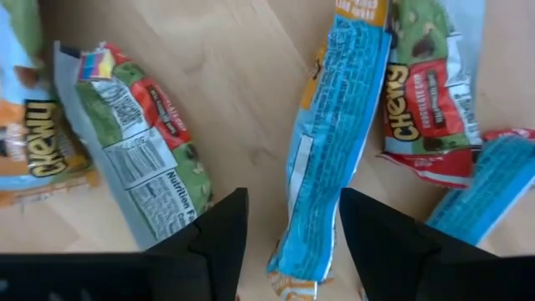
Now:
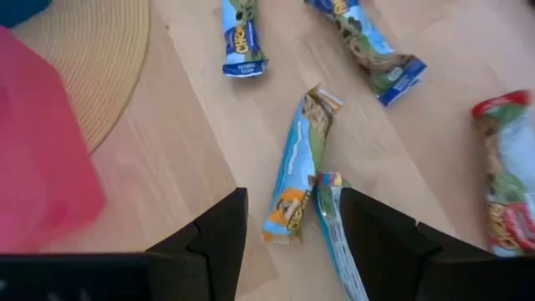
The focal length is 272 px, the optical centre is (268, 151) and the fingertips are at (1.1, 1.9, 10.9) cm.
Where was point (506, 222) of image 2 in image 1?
[405, 99]
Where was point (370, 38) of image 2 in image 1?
out of view
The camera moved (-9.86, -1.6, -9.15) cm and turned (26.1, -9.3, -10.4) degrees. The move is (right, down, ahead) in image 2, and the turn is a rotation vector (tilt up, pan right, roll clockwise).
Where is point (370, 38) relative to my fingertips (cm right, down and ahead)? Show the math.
Same point in image 1: out of view, so can't triangulate
Depth by eye ≈ 21.7 cm
Right of the camera ≈ 8.3 cm
Down from the camera ≈ -9.1 cm
Offset = (right, down, depth) - fingertips = (8.3, -9.1, 21.7) - (1.1, 1.9, 10.9) = (7.2, -11.0, 10.8) cm
Between the fingers? no
